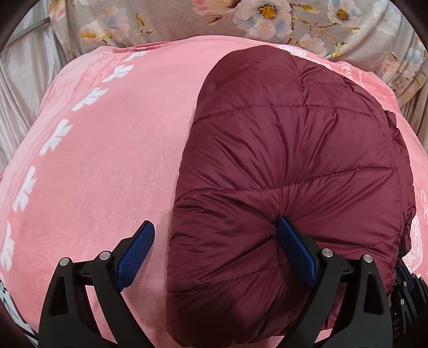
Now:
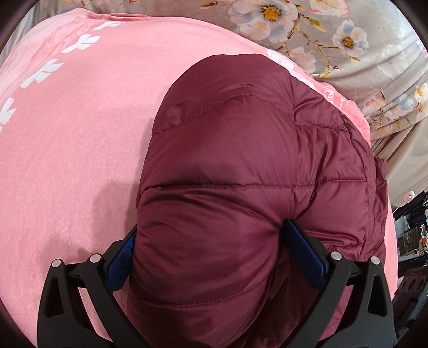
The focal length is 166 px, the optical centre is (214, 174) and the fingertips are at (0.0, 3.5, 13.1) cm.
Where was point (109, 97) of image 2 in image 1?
[155, 109]
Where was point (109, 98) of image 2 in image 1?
[155, 109]
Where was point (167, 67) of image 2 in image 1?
[197, 77]
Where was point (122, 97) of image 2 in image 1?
[166, 107]
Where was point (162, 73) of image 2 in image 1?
[194, 83]
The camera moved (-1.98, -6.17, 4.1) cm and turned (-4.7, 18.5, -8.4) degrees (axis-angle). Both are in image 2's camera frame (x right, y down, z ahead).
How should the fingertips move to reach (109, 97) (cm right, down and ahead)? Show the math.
In image 1: (155, 109)
Lens distortion: too large to triangulate
Depth ≈ 16.9 cm
Right of the camera ≈ -13.9 cm
Down from the camera ≈ -10.1 cm
Offset = (right, down, depth) − fingertips = (-13.9, -10.1, 16.9) − (0.0, 3.5, 13.1) = (-13.9, -13.6, 3.8) cm
Between the fingers? no
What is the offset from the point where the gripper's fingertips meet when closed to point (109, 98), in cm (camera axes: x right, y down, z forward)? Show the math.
In image 1: (155, 109)
Lens distortion: too large to triangulate
Depth ≈ 16.8 cm
Right of the camera ≈ -13.7 cm
Down from the camera ≈ -9.9 cm
Offset = (right, down, depth) − fingertips = (-13.7, -9.9, 16.8) − (0.0, 3.5, 13.1) = (-13.7, -13.4, 3.7) cm
Between the fingers? no
